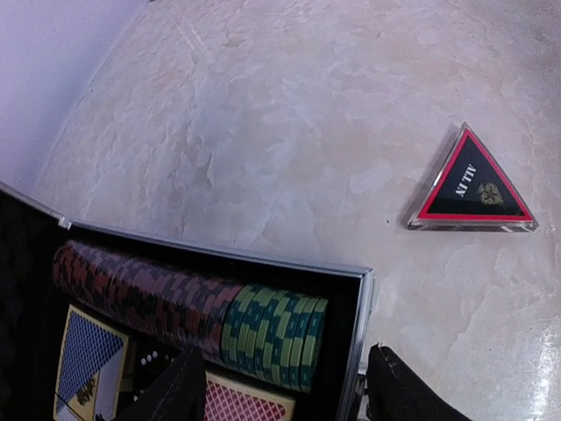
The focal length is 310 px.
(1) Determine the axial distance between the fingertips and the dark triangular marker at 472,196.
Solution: around 2.2 inches
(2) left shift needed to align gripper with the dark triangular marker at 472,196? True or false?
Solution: false
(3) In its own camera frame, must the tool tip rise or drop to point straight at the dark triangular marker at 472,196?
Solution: up
